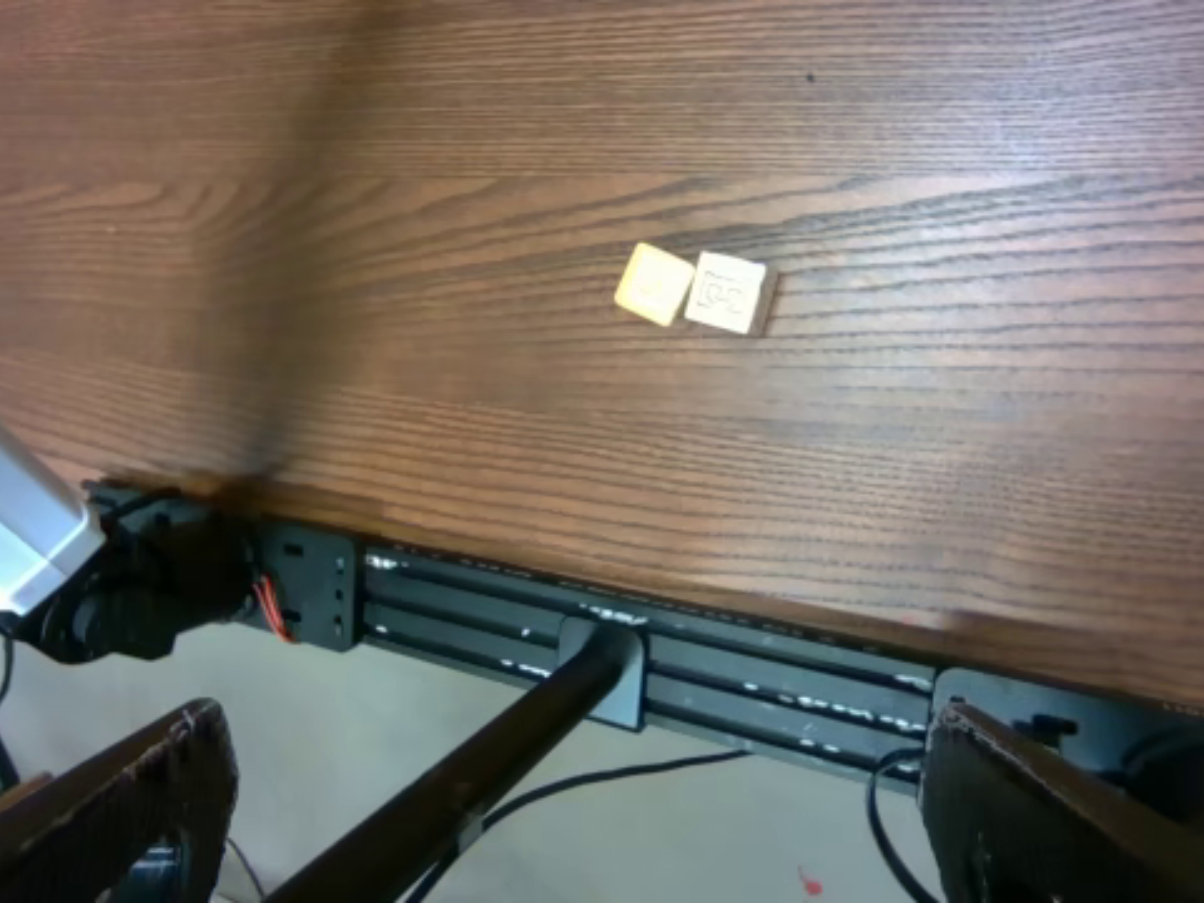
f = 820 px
[request] I'm about to grab the yellow block at (658, 277). How wide is it?
1: 0.5 inches 2: 1.8 inches 3: 1.2 inches 4: 0.7 inches
[reply] 3
